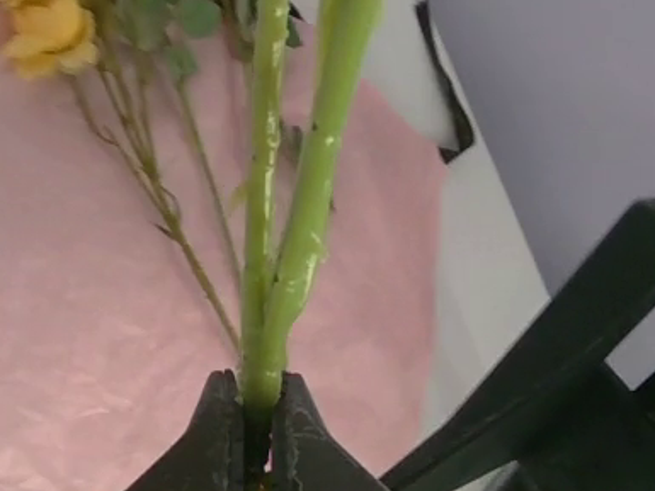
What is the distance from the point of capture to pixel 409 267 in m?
0.710

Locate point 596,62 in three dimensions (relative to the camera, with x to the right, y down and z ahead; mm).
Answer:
(296, -202, 852)

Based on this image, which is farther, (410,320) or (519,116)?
(519,116)

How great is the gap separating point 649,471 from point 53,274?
1.143 ft

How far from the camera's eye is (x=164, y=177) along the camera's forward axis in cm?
52.2

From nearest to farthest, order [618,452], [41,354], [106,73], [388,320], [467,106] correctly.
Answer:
[618,452] → [41,354] → [106,73] → [388,320] → [467,106]

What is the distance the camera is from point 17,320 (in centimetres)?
41.2

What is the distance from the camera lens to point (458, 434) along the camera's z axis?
0.201 metres

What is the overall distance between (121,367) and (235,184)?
18.3 centimetres

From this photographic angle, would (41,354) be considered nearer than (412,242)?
Yes

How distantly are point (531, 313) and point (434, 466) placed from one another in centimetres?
69.8

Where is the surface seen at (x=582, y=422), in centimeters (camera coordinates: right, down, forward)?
(7.8, 5.5, 22.9)

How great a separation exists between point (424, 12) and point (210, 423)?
2.748 feet

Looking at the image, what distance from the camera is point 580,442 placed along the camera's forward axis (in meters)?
0.229

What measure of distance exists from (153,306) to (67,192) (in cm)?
9.3

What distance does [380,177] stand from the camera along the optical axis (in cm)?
71.3

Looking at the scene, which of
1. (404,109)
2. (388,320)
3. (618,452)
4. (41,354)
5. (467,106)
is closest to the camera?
(618,452)

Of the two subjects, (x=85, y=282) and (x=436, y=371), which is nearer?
(x=85, y=282)

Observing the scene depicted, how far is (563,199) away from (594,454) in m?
0.732

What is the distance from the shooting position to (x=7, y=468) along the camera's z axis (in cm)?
38.2

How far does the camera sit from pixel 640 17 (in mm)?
817

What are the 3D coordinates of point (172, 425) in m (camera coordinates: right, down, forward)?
(-0.102, 0.119, 0.468)

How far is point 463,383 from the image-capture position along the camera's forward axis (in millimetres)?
728
